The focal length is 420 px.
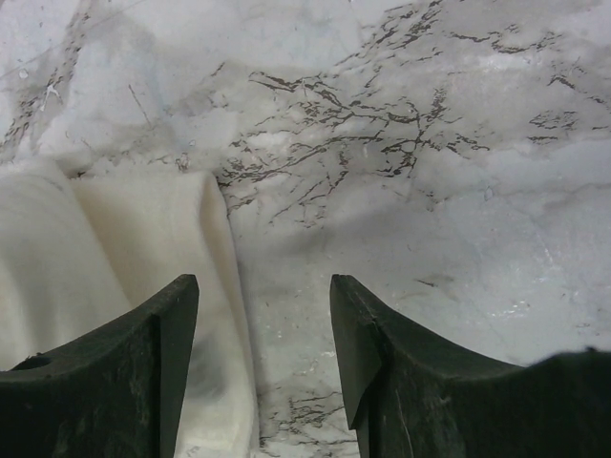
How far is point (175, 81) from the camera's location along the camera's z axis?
185mm

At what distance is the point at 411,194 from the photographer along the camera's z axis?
16.9cm

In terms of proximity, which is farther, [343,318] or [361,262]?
[361,262]

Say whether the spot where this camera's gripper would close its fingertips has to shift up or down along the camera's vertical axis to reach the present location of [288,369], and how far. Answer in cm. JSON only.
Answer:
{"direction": "down", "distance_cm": 5.0}

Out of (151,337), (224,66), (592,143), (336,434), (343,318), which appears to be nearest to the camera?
(151,337)

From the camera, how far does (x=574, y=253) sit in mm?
158

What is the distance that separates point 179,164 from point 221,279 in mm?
58

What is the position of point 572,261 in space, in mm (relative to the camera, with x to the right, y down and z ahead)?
(100, 12, 159)

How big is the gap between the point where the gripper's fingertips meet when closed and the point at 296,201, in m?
0.047

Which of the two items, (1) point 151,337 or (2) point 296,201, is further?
(2) point 296,201

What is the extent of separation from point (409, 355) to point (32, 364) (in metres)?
0.067

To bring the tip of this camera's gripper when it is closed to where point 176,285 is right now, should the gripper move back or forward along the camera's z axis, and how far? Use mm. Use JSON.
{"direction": "back", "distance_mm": 21}

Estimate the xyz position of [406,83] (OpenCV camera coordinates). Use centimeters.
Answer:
(3.8, -5.6, 16.0)

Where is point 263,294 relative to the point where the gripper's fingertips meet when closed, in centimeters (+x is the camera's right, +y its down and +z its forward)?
(-0.5, 1.2, 4.9)

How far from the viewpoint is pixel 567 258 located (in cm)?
15.9

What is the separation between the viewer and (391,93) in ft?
0.533

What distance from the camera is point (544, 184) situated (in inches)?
6.13

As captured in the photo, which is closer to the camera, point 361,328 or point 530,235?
point 361,328

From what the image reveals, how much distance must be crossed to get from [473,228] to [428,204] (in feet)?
0.064

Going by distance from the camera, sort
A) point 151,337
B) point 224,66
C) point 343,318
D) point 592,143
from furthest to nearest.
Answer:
point 224,66
point 592,143
point 343,318
point 151,337

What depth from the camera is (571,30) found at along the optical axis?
14.3cm

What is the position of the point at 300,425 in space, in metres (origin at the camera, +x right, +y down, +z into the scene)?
(-0.003, 0.099, 0.208)

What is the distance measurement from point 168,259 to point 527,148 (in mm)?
161

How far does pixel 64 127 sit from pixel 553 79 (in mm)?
219

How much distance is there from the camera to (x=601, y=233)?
0.154m

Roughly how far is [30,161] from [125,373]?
0.616 feet

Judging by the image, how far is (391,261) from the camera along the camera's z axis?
177 millimetres
